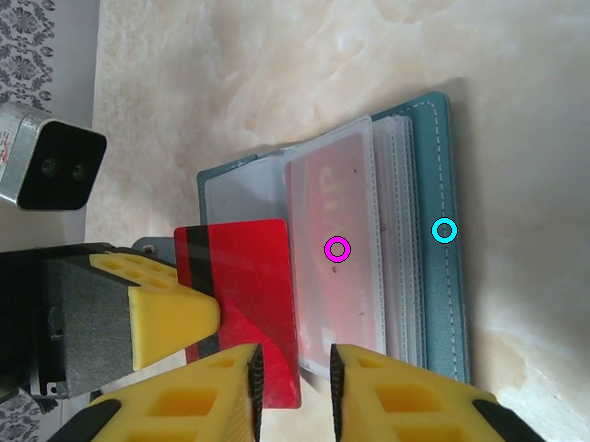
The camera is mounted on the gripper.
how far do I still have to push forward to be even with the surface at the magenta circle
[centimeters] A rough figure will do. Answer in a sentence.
Moving straight along its axis, the tool tip reaches the level of the surface at the magenta circle after 5 cm.
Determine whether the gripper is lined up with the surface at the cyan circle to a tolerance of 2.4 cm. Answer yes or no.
No
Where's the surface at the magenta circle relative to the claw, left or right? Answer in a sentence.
In this image, the surface at the magenta circle sits on the gripper's right.
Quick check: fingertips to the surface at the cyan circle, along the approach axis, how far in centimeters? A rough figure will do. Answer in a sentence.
The forward distance from the fingertips along the approach axis to the surface at the cyan circle is 3 cm.
